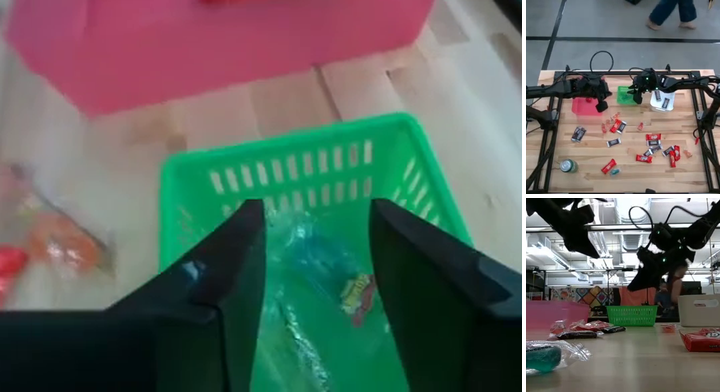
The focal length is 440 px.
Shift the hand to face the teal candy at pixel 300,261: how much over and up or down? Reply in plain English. The alignment correction needed for the teal candy at pixel 300,261 in the gripper's frame is 5 millimeters to the left and 66 millimeters down.
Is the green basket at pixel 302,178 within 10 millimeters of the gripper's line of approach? No.
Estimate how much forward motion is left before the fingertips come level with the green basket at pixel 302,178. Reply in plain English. Depth-wise, along the approach, the green basket at pixel 302,178 lies in front of the fingers by 91 millimeters.
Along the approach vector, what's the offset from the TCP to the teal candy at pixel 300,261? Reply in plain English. To be level with the teal candy at pixel 300,261, the gripper must still advance 79 millimeters.
